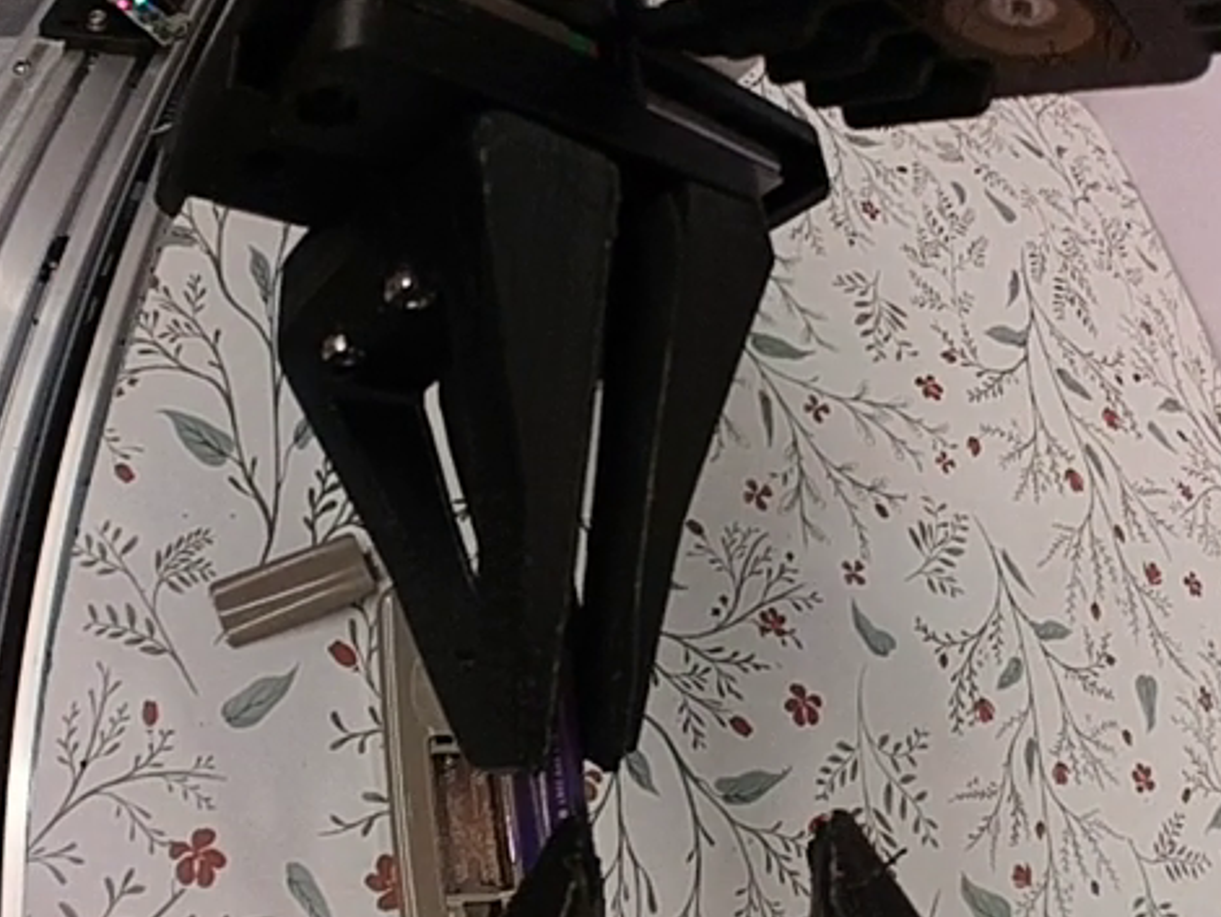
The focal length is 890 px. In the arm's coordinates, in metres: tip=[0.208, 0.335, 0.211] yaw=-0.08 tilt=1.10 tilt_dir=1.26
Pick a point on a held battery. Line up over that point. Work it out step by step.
Held battery: pixel (539, 775)
Spot straight below the gripper: (464, 897)
Gap right in the image ~ -0.016 m (as if seen from straight overhead; perspective puts the point's pixel right of the landing spot)
Gap up in the image ~ 0.011 m
Image right, in the arm's axes = (cos(yaw), sin(yaw)) = (cos(-0.08), sin(-0.08)) = (0.997, -0.080)
Image up, in the arm's axes = (-sin(yaw), cos(yaw)) = (0.080, 0.997)
Move = gap right * image right + gap up * image up = -0.016 * (0.997, -0.080) + 0.011 * (0.080, 0.997) = (-0.015, 0.012) m
Goal = tip + move = (0.208, 0.335) + (-0.015, 0.012) = (0.193, 0.347) m
Length of the move = sqrt((-0.015)**2 + 0.012**2) = 0.019 m
Lined up before moving (within 0.02 m)? 0.019 < 0.02, so yes
